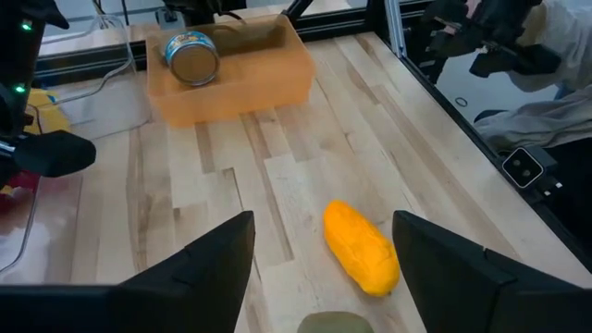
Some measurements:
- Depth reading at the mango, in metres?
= 0.308
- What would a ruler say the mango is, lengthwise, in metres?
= 0.106
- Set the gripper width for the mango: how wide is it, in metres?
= 0.057
